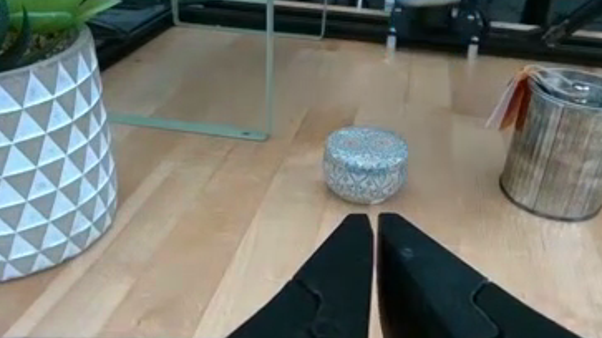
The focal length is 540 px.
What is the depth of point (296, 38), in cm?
72.2
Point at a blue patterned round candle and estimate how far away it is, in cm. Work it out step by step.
Pixel: (365, 159)
Edges: (324, 164), (405, 164)
Apparent span = 405 - 324 = 81 px
Actual span ≈ 5.8 cm
Distance from the camera = focal length * actual span / apparent span = 540 * 5.8 / 81 = 38.7 cm
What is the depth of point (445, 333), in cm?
6.3
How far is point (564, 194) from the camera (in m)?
0.37
